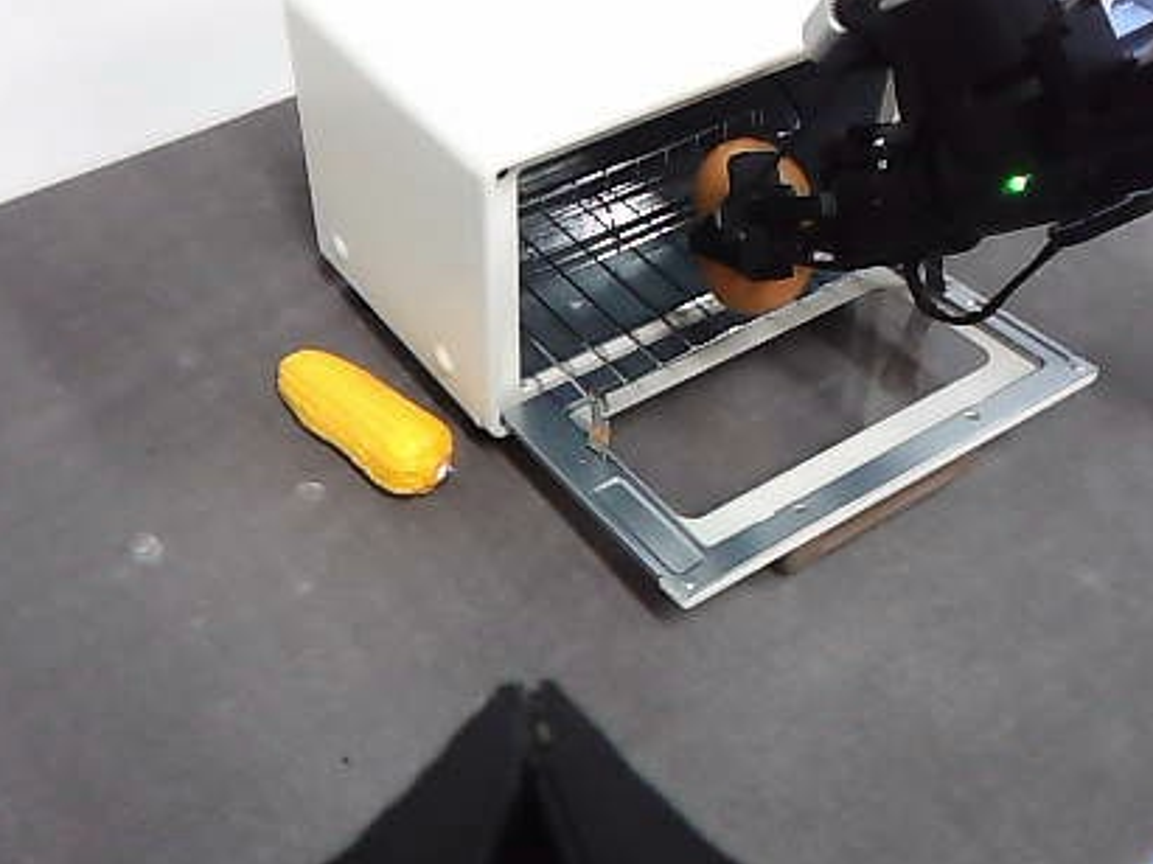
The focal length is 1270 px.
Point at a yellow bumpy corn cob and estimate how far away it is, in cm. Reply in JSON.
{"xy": [388, 436], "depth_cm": 67.4}
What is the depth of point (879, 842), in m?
0.56
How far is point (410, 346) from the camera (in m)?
0.73
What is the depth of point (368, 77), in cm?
61.9
